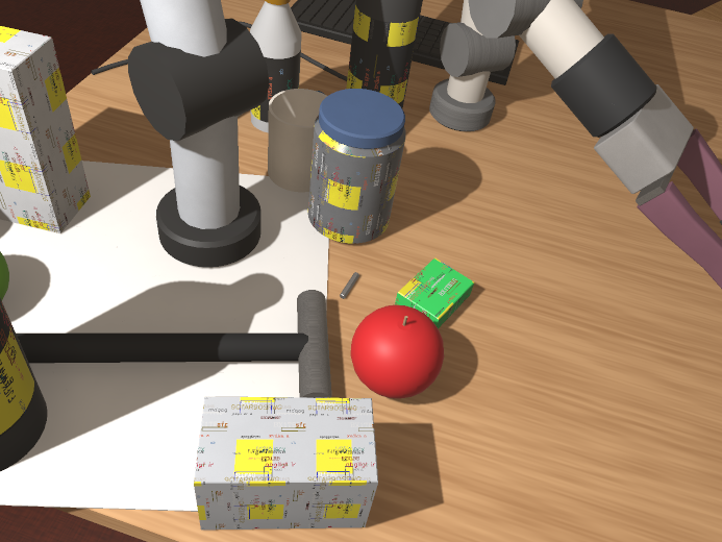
Question: Please compute the straight-line distance between pixel <66, 154> and the jar @ <355, 165>. Answer in millimeters.
Answer: 280

Question: Checking: how far is the box @ <436, 291> from my camera right now? Answer in millimeters.
Answer: 627

Question: Which of the two, the mug @ <291, 138> or the hammer @ <203, 346>, is further from the camera?
Answer: mug

Question: Compute the depth of the jar @ <355, 165> in camera coordinates. Answer in millimeters.
Answer: 603

Question: Pick the nearer of pixel <718, 89> and pixel <580, 232>.
Answer: pixel <580, 232>

Question: is pixel <66, 154> closer than 930 mm to the camera
Answer: yes

Question: Which has the lower depth value, pixel <181, 291> or pixel <498, 44>?
Answer: pixel <181, 291>

Question: For this image, determine the depth of pixel <294, 148>. Answer in millimeters.
Answer: 690

